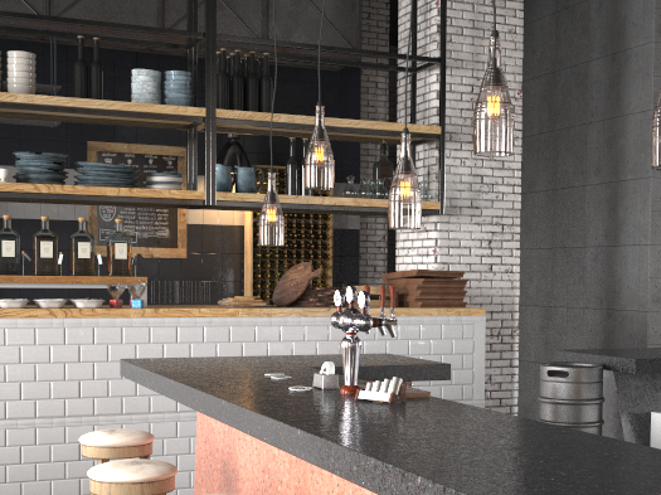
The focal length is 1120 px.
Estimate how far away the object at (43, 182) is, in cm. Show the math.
Edge pixels: (17, 181), (64, 182)
Actual span: about 32.8 cm
Span in pixels = sqrt((64 - 17)^2 + (182 - 181)^2) = 47 px
Depth = focal length * actual span / span in pixels = 1120 * 32.8 / 47 = 781.6 cm
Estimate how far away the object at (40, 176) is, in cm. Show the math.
Edge pixels: (14, 176), (66, 177)
Actual span: about 36.7 cm
Span in pixels = sqrt((66 - 14)^2 + (177 - 176)^2) = 52 px
Depth = focal length * actual span / span in pixels = 1120 * 36.7 / 52 = 790.5 cm
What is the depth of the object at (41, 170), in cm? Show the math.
Edge pixels: (16, 170), (65, 172)
Actual span: about 34.5 cm
Span in pixels = sqrt((65 - 16)^2 + (172 - 170)^2) = 49 px
Depth = focal length * actual span / span in pixels = 1120 * 34.5 / 49 = 788.6 cm
